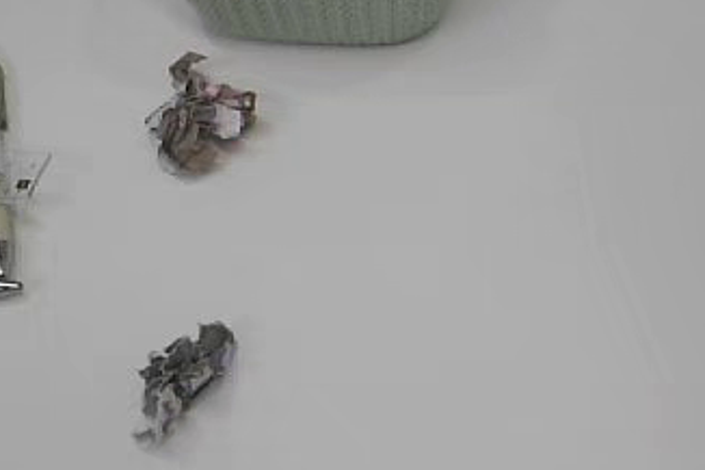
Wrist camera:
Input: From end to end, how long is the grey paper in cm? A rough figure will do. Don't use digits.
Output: Five centimetres.
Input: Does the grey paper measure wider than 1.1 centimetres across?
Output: Yes.
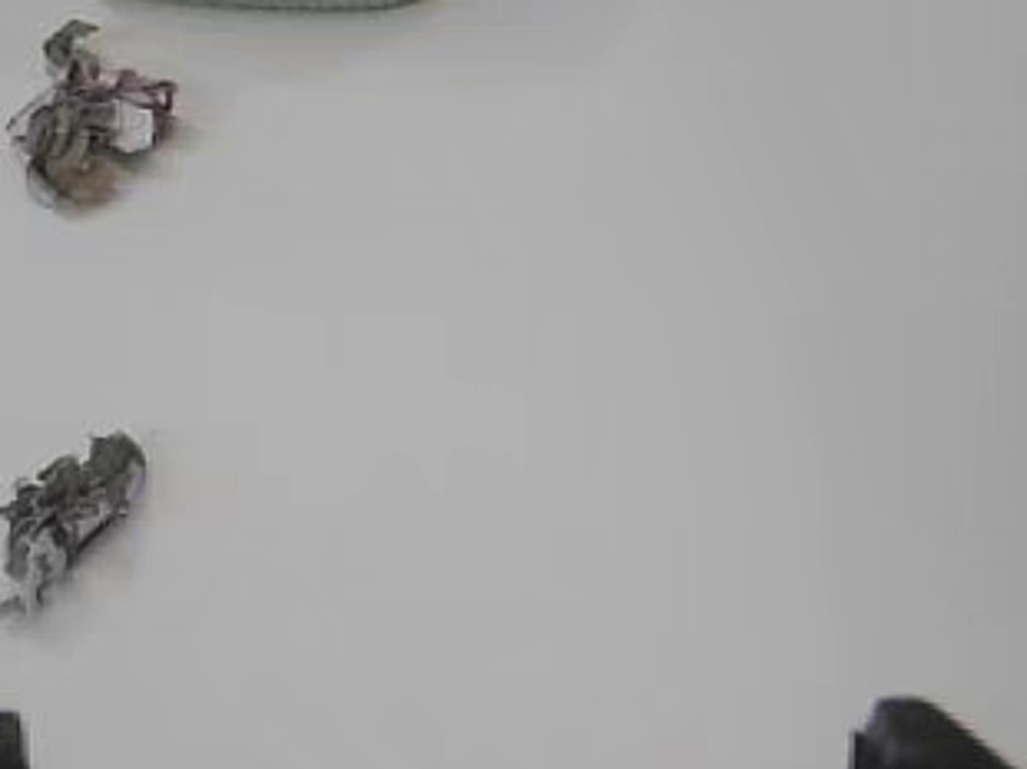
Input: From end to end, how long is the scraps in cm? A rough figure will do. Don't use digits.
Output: Five centimetres.
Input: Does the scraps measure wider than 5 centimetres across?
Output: No.
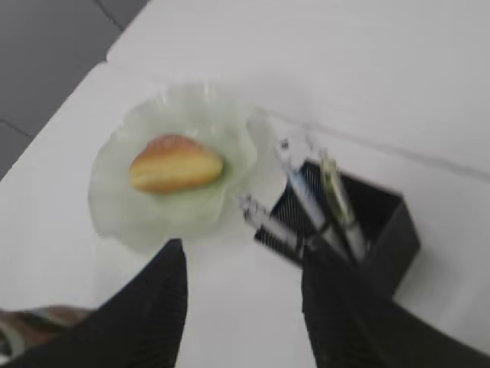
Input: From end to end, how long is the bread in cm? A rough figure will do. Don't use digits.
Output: Ten centimetres.
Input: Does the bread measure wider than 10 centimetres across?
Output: No.
